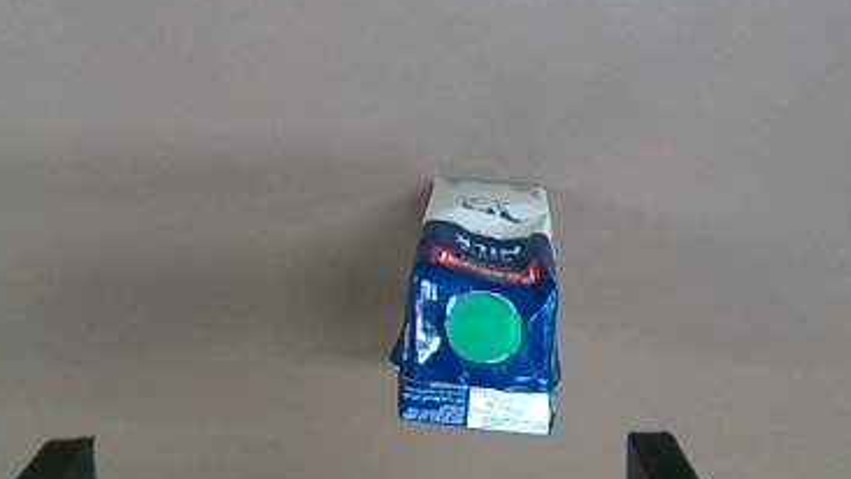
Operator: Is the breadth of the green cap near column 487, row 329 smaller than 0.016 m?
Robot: no
